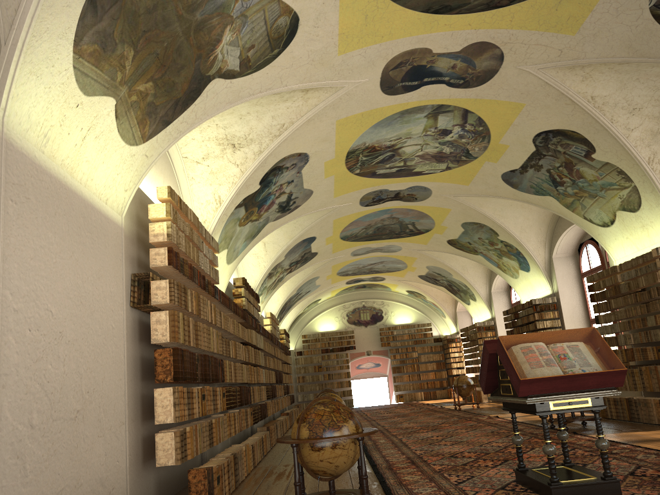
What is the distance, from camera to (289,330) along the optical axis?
36963 mm

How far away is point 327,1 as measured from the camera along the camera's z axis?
28.0 feet

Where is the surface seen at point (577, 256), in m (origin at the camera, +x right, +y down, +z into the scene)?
(8.89, -0.07, 20.55)

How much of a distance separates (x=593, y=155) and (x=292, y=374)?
24.9m

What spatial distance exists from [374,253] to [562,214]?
11.7m

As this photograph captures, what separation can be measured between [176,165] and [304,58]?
12.7 ft

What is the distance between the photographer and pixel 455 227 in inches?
872

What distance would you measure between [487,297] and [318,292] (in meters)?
10.5

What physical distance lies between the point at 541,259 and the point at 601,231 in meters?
4.79

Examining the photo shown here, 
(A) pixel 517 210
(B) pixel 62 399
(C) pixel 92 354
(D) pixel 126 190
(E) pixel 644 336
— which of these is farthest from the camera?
(A) pixel 517 210

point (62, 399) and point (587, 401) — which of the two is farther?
point (587, 401)

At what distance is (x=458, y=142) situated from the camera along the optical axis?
14920mm

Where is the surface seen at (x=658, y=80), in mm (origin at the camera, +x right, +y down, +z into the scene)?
(6520, -3535, 11346)

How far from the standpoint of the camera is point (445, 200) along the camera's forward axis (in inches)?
766

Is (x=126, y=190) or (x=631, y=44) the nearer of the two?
(x=126, y=190)

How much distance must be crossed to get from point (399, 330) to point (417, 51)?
27.7 metres

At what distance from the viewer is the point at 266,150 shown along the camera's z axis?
1212 centimetres

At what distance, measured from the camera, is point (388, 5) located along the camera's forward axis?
9.13m

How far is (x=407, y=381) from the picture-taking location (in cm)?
3626

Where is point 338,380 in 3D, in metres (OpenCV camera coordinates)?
(0.52, 7.89, 37.04)

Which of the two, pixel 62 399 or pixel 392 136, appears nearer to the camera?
pixel 62 399

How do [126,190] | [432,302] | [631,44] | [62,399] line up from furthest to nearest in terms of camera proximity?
[432,302] > [631,44] > [126,190] > [62,399]

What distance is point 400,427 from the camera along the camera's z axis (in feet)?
59.3
